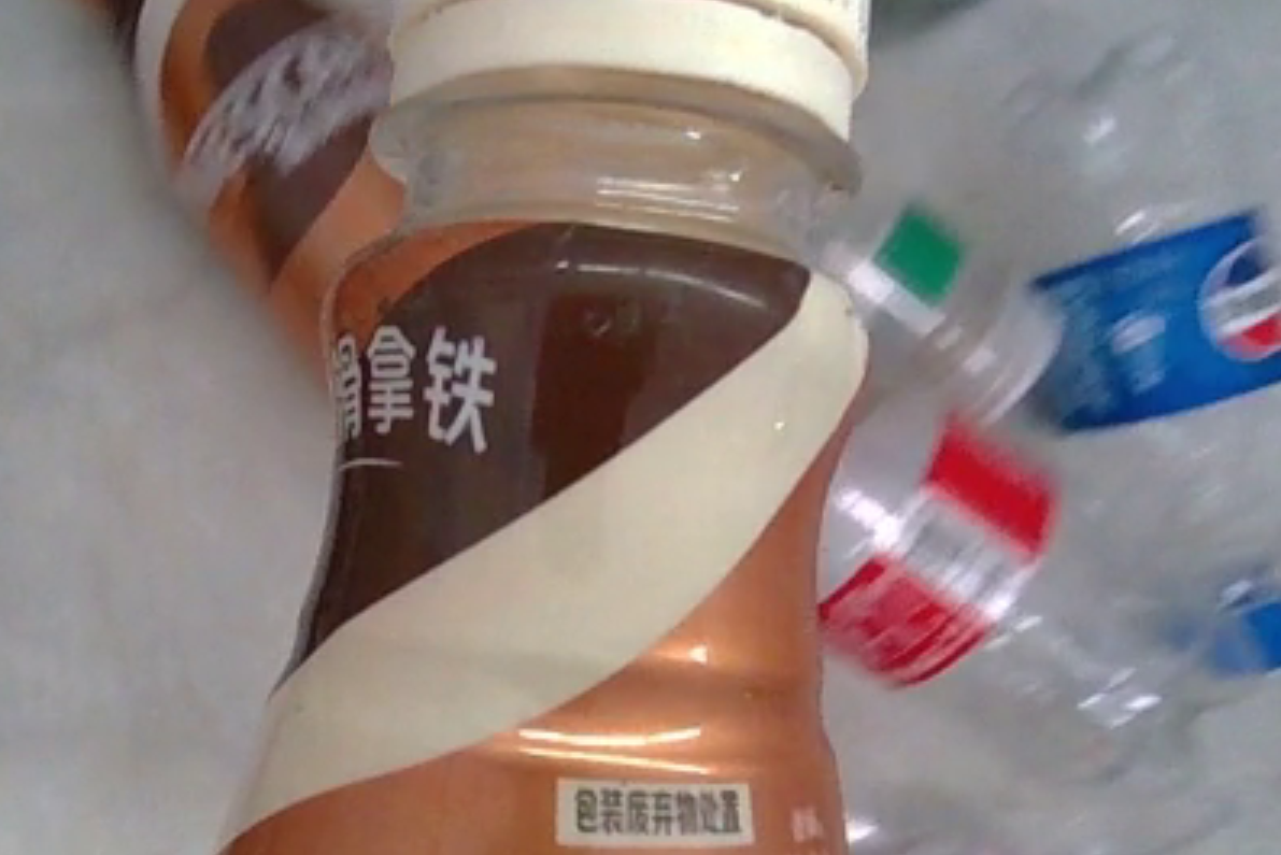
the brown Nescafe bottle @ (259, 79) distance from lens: 0.242 m
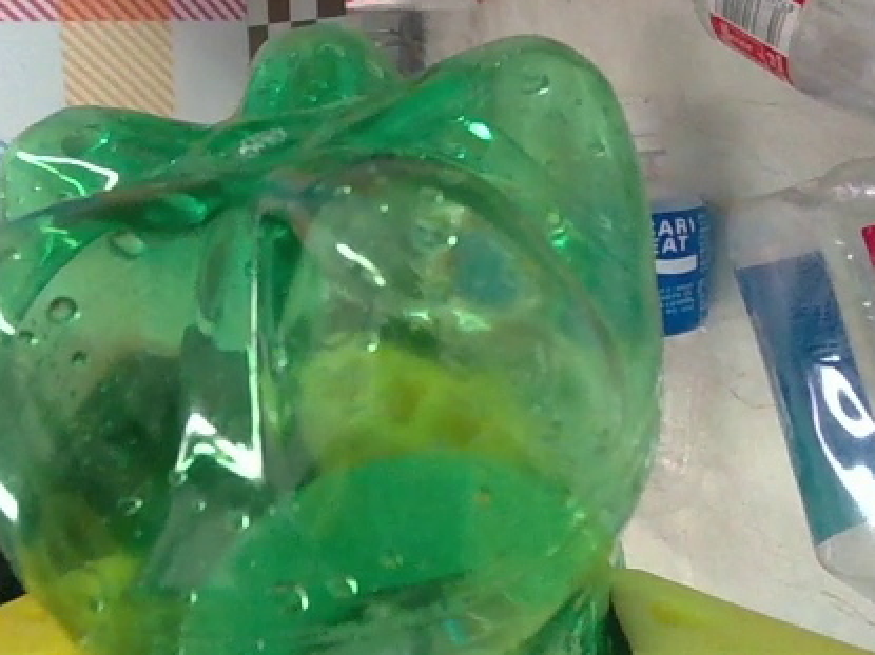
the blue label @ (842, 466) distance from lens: 0.236 m
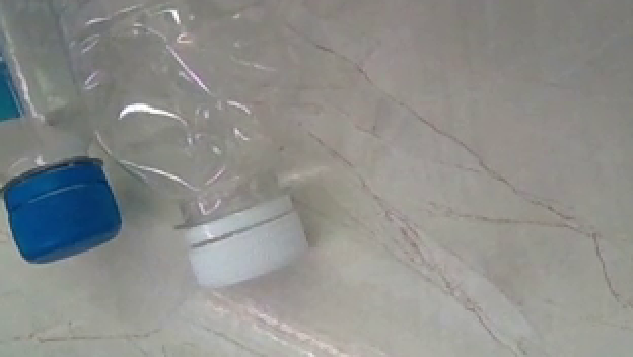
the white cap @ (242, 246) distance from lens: 0.206 m
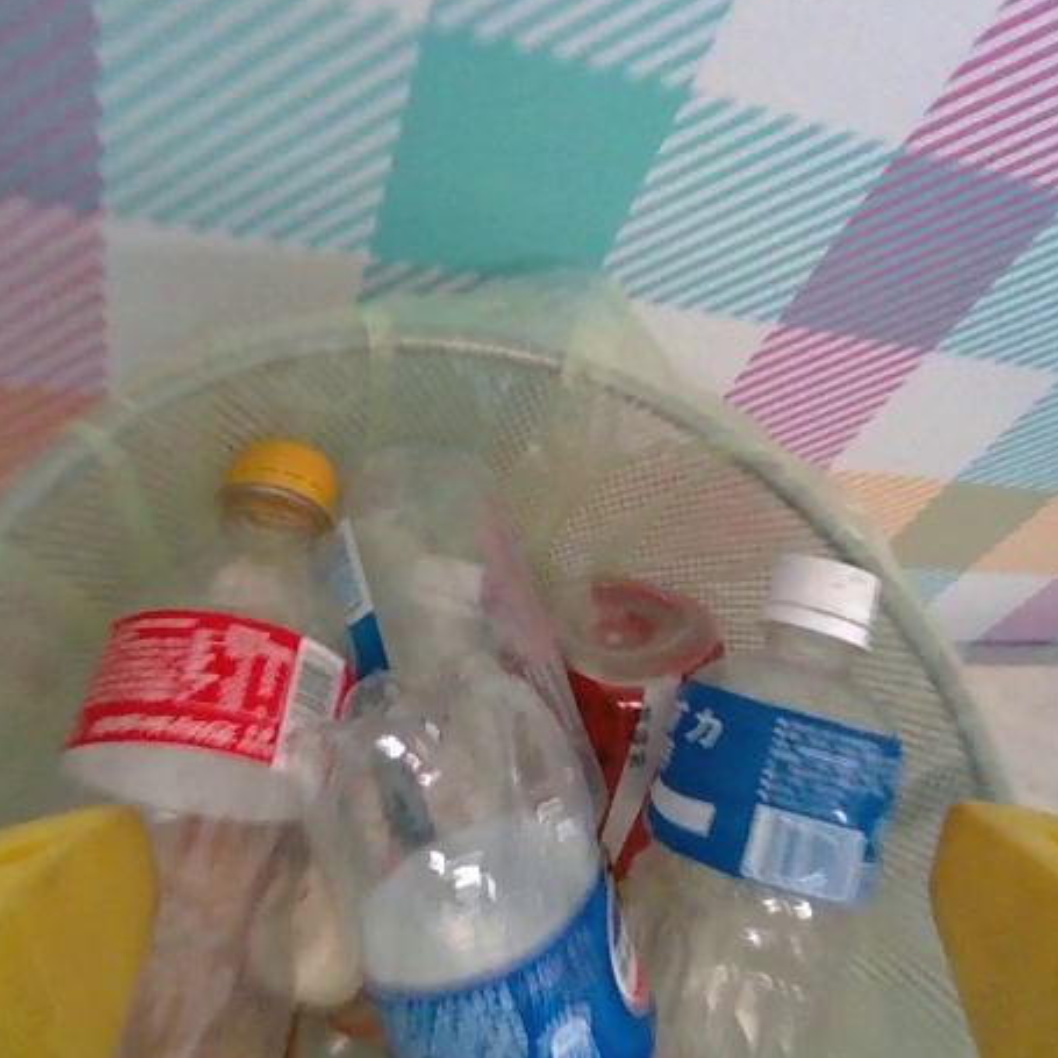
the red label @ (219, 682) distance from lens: 0.198 m
